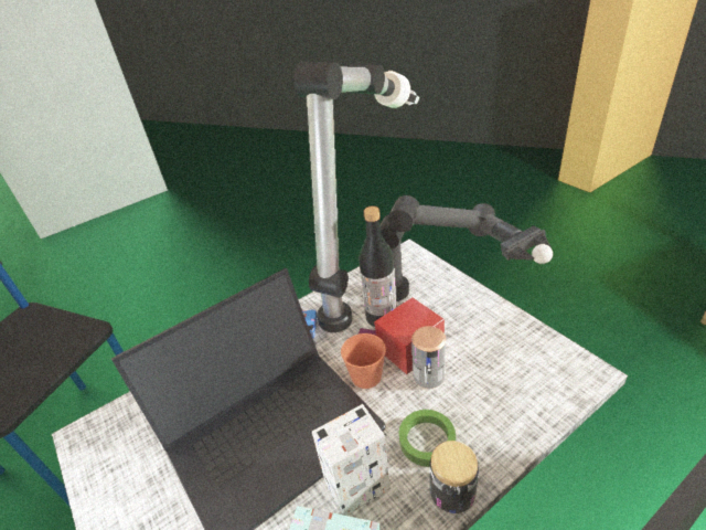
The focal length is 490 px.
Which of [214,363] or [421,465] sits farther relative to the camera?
[214,363]

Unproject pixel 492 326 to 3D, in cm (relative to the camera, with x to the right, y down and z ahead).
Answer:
(32.0, 14.0, 111.4)

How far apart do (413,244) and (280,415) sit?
25.10 inches

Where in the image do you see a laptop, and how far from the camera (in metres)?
(239, 402), 1.000 metres

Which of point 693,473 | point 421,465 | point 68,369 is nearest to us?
point 693,473

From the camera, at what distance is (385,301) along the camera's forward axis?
1.097 metres

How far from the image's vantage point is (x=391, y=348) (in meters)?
1.032

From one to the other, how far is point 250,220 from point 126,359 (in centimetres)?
208.1

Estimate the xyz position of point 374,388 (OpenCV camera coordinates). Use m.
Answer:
(0.045, 0.256, 1.012)

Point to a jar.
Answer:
(453,476)

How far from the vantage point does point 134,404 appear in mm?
1042

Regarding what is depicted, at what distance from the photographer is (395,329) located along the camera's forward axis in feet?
3.324

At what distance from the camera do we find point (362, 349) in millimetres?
1038

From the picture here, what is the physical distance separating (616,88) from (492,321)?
74.36 inches

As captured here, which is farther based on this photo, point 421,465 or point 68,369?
point 68,369

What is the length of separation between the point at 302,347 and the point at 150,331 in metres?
1.419

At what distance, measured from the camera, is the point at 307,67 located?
2.860 ft

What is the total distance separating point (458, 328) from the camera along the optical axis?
1119mm

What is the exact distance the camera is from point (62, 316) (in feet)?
5.388

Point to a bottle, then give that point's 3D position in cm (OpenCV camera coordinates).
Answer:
(376, 269), at (5.1, 1.1, 103.7)

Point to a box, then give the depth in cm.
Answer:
[353,459], 73.3 cm
